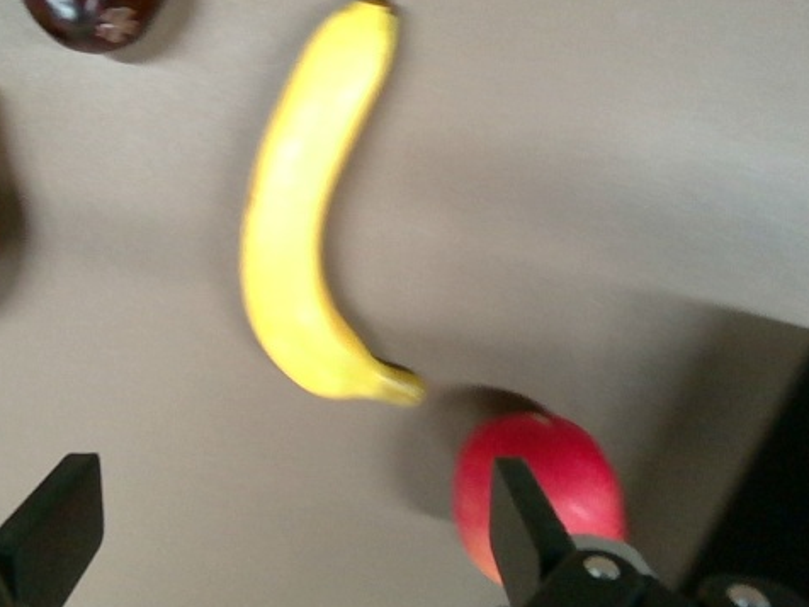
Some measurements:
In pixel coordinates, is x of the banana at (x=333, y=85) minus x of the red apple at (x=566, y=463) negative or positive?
negative
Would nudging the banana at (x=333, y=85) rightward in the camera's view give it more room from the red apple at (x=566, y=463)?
no
